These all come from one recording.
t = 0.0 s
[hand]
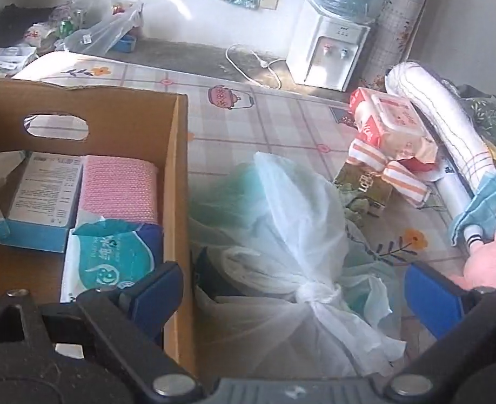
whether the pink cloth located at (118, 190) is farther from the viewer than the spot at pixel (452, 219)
no
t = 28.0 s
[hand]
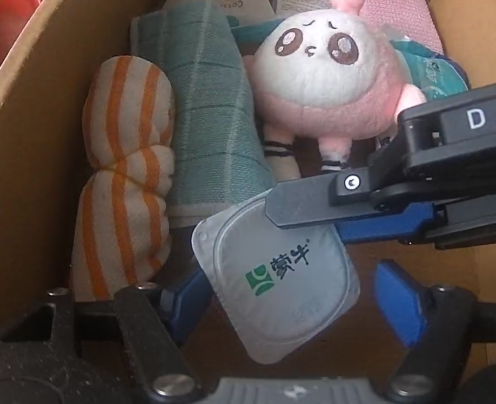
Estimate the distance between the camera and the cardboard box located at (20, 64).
125 millimeters
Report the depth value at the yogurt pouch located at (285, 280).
162 millimeters
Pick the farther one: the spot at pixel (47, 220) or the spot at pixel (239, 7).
the spot at pixel (239, 7)
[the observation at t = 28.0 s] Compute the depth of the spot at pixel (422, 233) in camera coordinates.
167 millimeters
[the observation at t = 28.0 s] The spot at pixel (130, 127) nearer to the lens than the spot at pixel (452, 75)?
yes
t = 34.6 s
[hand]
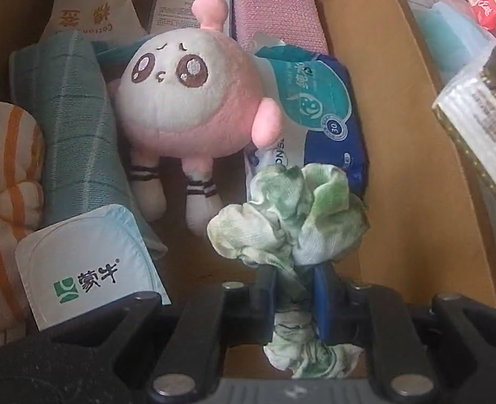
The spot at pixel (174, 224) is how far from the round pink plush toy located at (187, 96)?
81 millimeters
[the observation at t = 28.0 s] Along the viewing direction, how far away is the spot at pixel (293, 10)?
298 millimeters
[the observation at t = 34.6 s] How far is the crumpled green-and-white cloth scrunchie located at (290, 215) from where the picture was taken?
123 millimeters
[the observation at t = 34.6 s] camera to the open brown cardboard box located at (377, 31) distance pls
269 millimeters
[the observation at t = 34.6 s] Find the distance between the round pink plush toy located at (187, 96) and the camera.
215 millimeters
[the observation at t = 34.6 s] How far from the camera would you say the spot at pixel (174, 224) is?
251 millimeters
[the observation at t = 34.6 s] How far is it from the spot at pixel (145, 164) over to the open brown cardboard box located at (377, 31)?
190 millimeters
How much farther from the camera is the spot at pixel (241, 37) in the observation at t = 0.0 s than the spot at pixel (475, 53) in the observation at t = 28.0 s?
1592 millimeters
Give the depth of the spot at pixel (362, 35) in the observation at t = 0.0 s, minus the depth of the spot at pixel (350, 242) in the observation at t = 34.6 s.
1524 millimeters
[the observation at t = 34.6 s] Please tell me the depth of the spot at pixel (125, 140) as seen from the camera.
244 millimeters
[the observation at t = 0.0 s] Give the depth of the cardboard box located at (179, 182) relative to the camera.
303 millimeters
